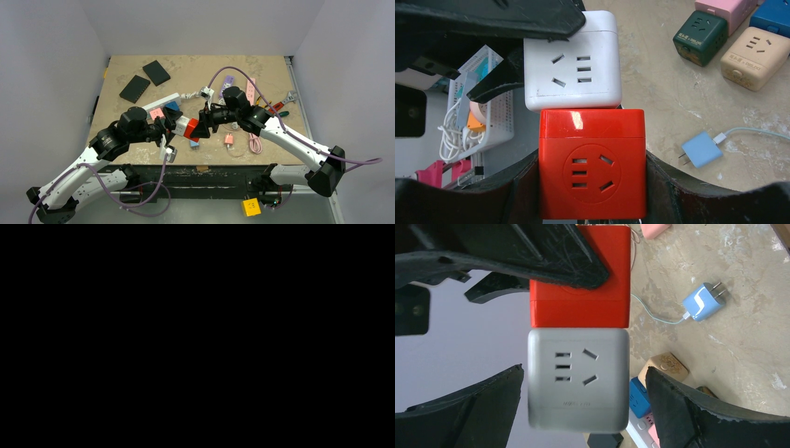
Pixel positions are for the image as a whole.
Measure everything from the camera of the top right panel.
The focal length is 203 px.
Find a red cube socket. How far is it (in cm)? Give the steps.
Position in the image: (591, 170)
Edges: (539, 164), (645, 163)
Size in the image = √((645 - 539)² + (164 - 163)²) = 106 px
True size ≈ 5.5 cm
Depth = focal length × true size / size in the image = 203 × 5.5 / 106 = 10.5 cm
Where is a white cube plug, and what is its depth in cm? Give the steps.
Position in the image: (572, 70)
Edges: (524, 64), (618, 58)
Size in the image = √((618 - 524)² + (64 - 58)²) = 94 px
True size ≈ 5.4 cm
Depth = focal length × true size / size in the image = 203 × 5.4 / 94 = 11.7 cm
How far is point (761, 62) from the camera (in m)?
0.249
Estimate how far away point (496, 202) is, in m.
0.061
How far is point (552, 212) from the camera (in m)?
0.103
